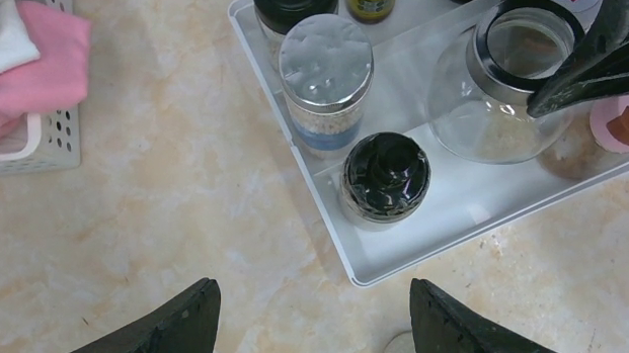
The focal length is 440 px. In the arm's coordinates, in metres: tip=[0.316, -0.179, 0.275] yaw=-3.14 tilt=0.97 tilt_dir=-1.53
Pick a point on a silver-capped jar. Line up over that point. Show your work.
Silver-capped jar: pixel (326, 65)
Going straight down, the gripper lands at: (327, 280)
Gap right in the picture ≈ 0.003 m
Gap up in the picture ≈ 0.128 m
Picture right, in the arm's axes = (cos(yaw), sin(yaw)) = (cos(-3.14), sin(-3.14)) = (-1.000, -0.002)
Picture up, in the arm's axes = (-sin(yaw), cos(yaw)) = (0.002, -1.000)
Move = gap right · picture right + gap up · picture up = 0.003 · (-1.000, -0.002) + 0.128 · (0.002, -1.000) = (-0.003, -0.128) m
Goal = tip + move = (0.316, -0.179) + (-0.003, -0.128) = (0.313, -0.307) m
Distance to move = √((-0.003)² + (-0.128)²) = 0.128 m
Lined up already (within 0.02 m)? 0.128 ≥ 0.02, so no
